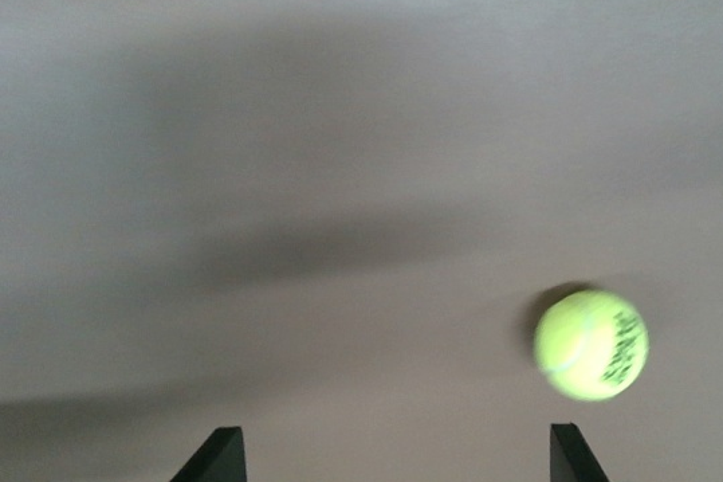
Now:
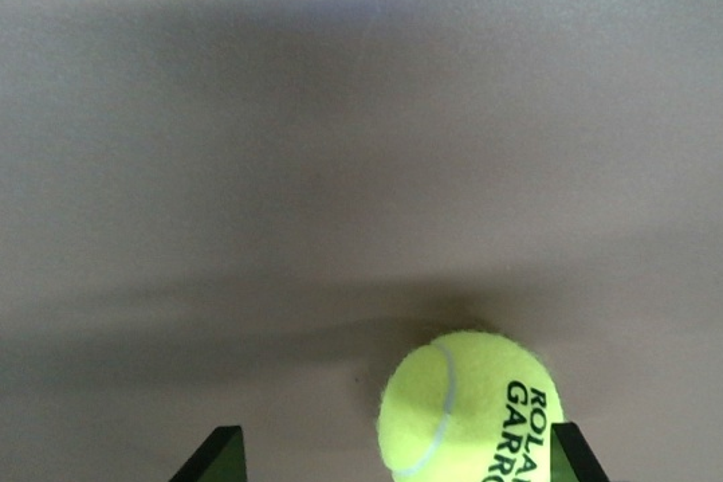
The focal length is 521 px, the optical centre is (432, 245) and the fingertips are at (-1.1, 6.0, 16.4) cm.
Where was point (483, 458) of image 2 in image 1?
[606, 353]
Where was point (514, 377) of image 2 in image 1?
[618, 311]
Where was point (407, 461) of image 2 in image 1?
[561, 361]
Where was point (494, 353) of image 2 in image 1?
[606, 300]
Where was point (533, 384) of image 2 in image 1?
[628, 314]
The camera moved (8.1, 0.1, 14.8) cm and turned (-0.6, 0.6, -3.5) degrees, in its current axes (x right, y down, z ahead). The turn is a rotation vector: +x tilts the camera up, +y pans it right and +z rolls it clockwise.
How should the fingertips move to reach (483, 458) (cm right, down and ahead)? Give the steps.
In image 1: (606, 353)
Lens distortion: small
With the camera's turn undone = (606, 353) rotated by (0.6, -0.6, 3.5) degrees = (593, 357)
Shift in x = 593 - 483 = 110 px
Pixels from centre = 593 - 432 = 161 px
Depth = (focal length · move right - pixels from centre · move ahead) / shift = (521 · 8.1 - 161 · 14.8) / 110 = (4220.1 - 2382.8) / 110 = 1837.3 / 110 = 16.7 cm
Right of the camera = (x - centre x) · depth / focal length = (483 - 432) · 16.7 / 521 = 1.6 cm
Down from the camera = (y - centre y) · depth / focal length = (458 - 245) · 16.7 / 521 = 6.8 cm
From the fingertips = (right, down, depth) - fingertips = (1.6, 6.8, 16.7) - (-1.1, 6.0, 16.4) = (2.7, 0.8, 0.3) cm
Between the fingers? maybe
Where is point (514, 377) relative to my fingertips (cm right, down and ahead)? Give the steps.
In image 1: (618, 311)
Lens distortion: small
With the camera's turn undone = (618, 311) rotated by (0.6, -0.6, 3.5) degrees = (607, 316)
Shift in x = 607 - 514 = 93 px
Pixels from centre = 607 - 432 = 175 px
Depth = (focal length · move right - pixels from centre · move ahead) / shift = (521 · 8.1 - 175 · 14.8) / 93 = (4220.1 - 2590) / 93 = 1630.1 / 93 = 17.5 cm
Right of the camera = (x - centre x) · depth / focal length = (514 - 432) · 17.5 / 521 = 2.8 cm
Down from the camera = (y - centre y) · depth / focal length = (377 - 245) · 17.5 / 521 = 4.4 cm
From the fingertips = (right, down, depth) - fingertips = (2.8, 4.4, 17.5) - (-1.1, 6.0, 16.4) = (3.9, -1.6, 1.1) cm
Between the fingers? maybe
